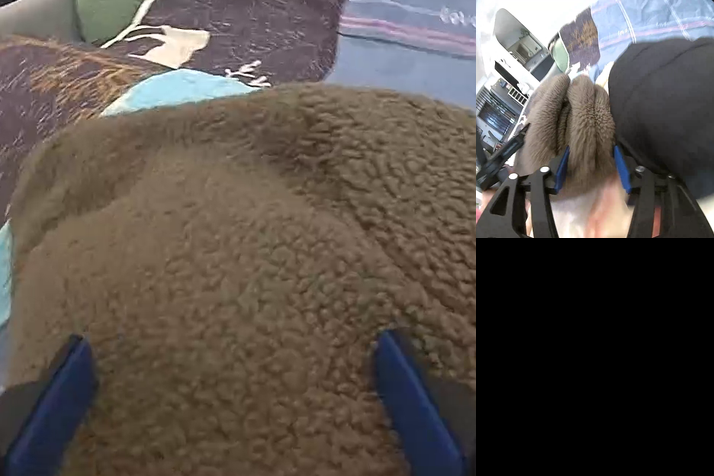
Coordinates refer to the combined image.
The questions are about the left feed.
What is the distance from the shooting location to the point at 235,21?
0.76 m

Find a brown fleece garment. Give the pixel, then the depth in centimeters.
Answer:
(271,284), 12.9 centimeters

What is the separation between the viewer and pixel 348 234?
0.14m

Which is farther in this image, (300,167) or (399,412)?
(300,167)

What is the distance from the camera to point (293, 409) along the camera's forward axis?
0.11 metres

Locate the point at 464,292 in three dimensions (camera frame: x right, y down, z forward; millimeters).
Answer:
(61, 15, 116)

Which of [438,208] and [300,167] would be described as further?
[300,167]

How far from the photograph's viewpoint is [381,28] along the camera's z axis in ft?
2.06

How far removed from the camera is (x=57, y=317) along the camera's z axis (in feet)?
0.47

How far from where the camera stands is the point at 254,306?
125 mm

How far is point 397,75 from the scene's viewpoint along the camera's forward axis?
606mm

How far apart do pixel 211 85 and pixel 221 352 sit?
352mm

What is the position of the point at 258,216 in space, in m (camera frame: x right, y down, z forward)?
(0.007, -0.007, 0.147)

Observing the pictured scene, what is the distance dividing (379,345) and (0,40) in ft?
1.82

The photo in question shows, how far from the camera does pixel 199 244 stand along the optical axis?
143mm

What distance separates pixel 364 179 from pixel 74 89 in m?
0.35

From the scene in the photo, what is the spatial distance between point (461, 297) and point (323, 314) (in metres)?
0.04

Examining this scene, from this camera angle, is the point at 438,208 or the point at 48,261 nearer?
the point at 438,208
